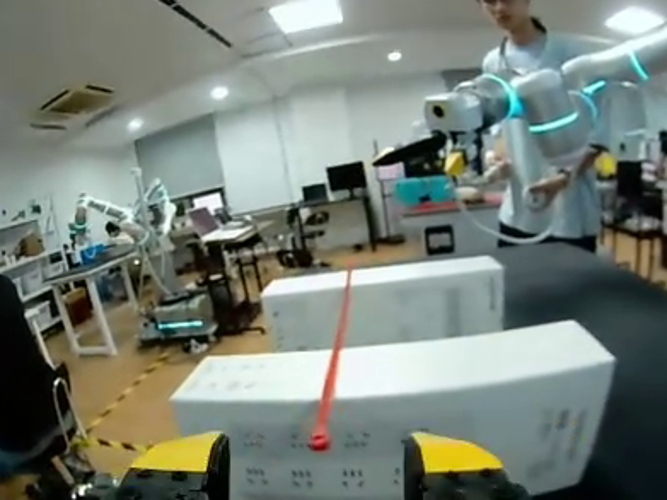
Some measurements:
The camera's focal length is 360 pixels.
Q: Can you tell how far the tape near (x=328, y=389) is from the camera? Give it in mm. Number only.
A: 183
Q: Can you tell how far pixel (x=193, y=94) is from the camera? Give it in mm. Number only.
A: 4045
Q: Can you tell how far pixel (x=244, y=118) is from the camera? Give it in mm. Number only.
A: 4910
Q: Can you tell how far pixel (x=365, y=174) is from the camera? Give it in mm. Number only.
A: 4762
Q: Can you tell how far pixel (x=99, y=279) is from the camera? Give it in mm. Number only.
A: 4411
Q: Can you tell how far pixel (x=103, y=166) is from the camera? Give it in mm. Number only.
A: 4798
